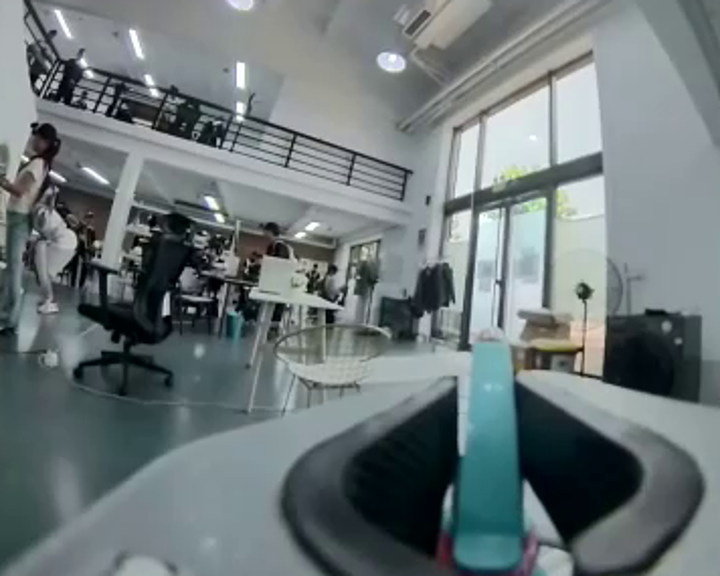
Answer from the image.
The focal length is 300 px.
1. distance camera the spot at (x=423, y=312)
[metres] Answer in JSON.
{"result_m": 4.946}
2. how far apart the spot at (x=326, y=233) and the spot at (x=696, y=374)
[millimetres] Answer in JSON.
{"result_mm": 6889}
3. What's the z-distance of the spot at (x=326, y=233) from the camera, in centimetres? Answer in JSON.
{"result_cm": 717.3}
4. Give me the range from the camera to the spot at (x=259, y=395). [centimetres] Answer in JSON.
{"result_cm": 233.8}
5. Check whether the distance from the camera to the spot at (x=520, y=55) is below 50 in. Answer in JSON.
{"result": false}
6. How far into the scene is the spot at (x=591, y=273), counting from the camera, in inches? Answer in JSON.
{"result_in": 102.5}
